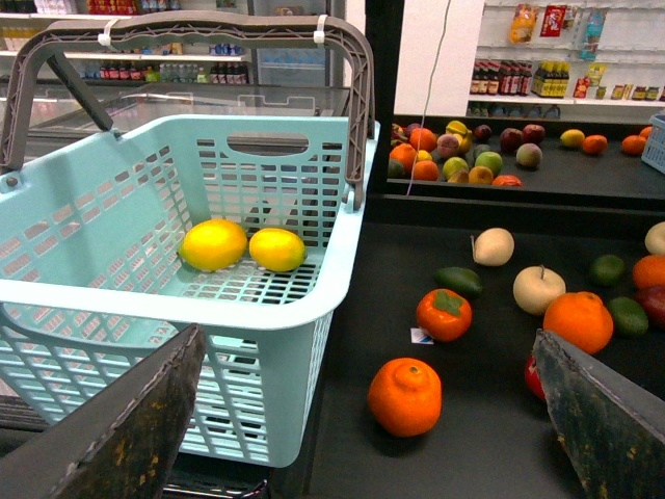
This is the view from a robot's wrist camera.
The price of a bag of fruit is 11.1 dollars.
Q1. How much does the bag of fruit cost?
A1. The bag of fruit costs 11.1 dollars.

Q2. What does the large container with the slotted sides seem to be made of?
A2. It seems to be made of plastic.

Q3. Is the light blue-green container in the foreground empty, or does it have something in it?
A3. It has two yellow items in it.

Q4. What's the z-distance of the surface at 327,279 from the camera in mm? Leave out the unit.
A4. 211

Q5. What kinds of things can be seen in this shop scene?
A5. A basket, fruits and vegetables, bottles, shelves and snack packets.

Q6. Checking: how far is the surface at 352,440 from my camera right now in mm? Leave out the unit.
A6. 515

